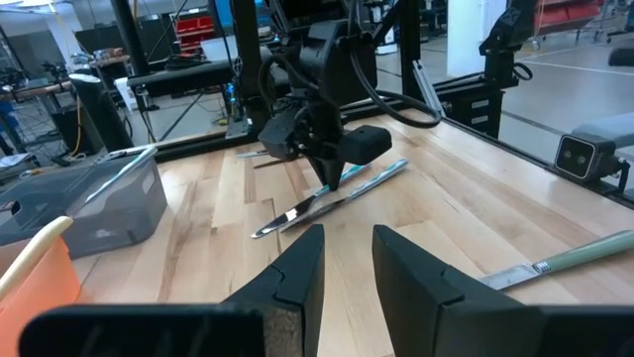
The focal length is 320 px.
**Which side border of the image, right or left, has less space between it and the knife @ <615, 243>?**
right

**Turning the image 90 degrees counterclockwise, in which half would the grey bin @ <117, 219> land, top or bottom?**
bottom

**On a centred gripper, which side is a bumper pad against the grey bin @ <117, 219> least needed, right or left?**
right

